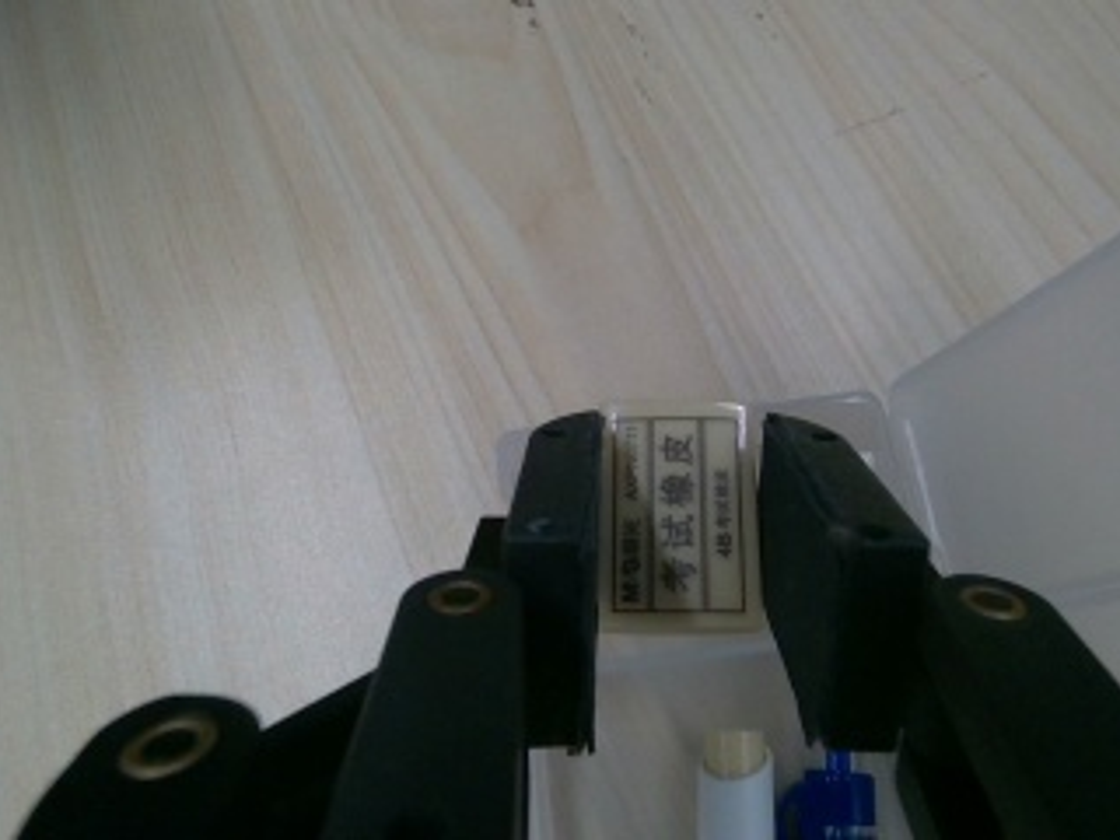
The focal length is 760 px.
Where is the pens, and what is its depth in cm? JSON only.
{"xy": [729, 778], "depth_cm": 12.5}
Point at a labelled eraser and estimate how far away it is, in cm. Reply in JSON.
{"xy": [677, 512], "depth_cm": 9.7}
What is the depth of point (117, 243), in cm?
17.3
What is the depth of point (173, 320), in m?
0.167
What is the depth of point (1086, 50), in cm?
19.6
